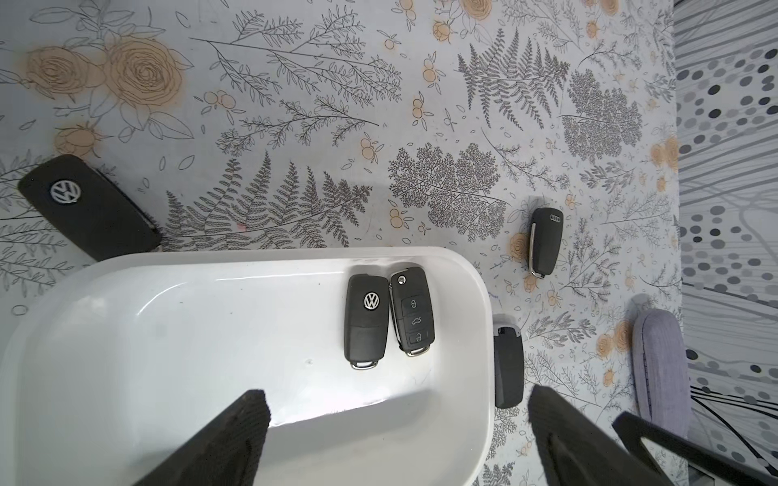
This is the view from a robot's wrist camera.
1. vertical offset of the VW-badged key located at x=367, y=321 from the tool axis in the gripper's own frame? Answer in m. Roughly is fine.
0.06 down
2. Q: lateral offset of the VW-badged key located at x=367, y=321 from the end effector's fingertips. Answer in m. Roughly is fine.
0.02 to the left
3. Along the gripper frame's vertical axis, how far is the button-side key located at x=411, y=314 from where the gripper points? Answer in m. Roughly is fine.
0.06 down
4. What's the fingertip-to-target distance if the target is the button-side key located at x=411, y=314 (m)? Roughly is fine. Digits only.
0.13
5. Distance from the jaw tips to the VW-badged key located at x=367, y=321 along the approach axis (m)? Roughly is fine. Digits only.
0.10
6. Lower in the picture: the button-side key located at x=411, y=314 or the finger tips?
the finger tips
